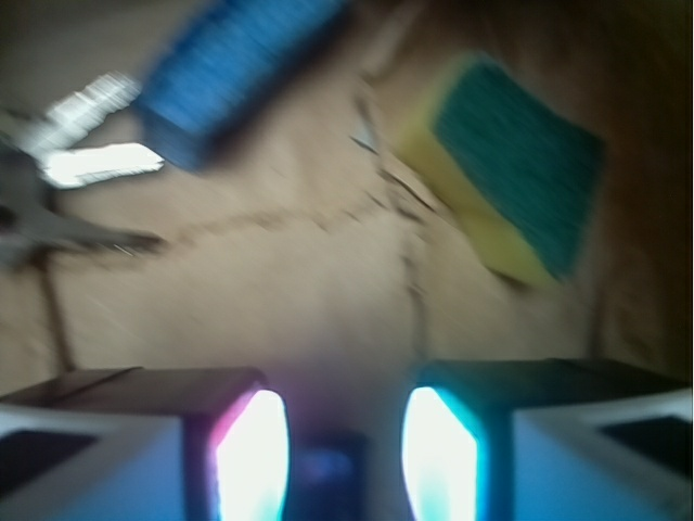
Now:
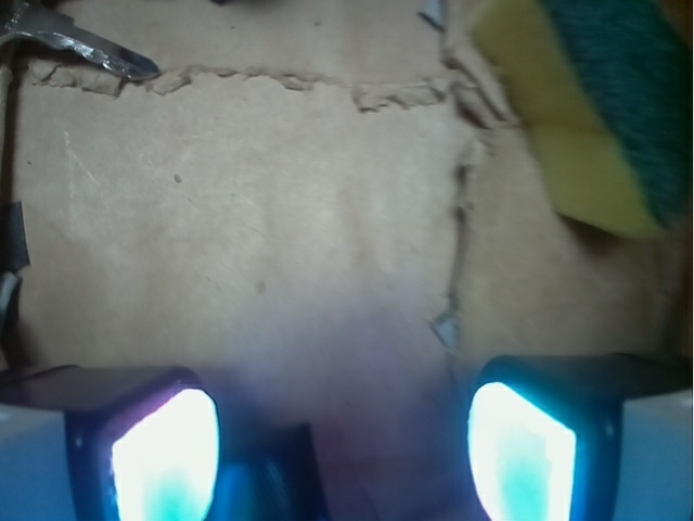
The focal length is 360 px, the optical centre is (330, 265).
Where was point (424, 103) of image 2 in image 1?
[370, 212]
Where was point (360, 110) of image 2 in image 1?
[324, 231]
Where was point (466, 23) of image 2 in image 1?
[389, 143]
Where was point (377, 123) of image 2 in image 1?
[339, 237]
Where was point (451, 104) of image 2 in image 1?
[391, 207]
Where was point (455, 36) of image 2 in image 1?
[383, 155]
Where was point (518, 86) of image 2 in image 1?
[438, 188]
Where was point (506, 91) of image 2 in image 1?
[430, 190]
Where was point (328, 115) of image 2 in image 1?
[301, 241]
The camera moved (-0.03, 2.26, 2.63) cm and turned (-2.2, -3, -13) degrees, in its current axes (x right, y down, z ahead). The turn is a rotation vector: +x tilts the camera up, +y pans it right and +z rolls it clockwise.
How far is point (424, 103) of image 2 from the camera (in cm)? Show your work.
In image 1: (370, 212)
Lens distortion: small
With the camera's turn undone = (370, 212) rotated by (2.2, 3, 13) degrees = (402, 210)
Disparity in y = 210 - 103 = 107 px
Pixels from centre = 210 - 265 = -55 px
Depth = (focal length * move down - pixels from centre * move ahead) / disparity = (360 * 2.26 - (-55) * 2.63) / 107 = (813.6 - (-144.65)) / 107 = 958.25 / 107 = 9.0 cm
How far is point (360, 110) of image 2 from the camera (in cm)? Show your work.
In image 1: (324, 231)
Lens distortion: small
With the camera's turn undone = (324, 231) rotated by (2.2, 3, 13) degrees = (352, 219)
Disparity in y = 219 - 110 = 109 px
Pixels from centre = 219 - 265 = -46 px
Depth = (focal length * move down - pixels from centre * move ahead) / disparity = (360 * 2.26 - (-46) * 2.63) / 109 = (813.6 - (-120.98)) / 109 = 934.58 / 109 = 8.6 cm
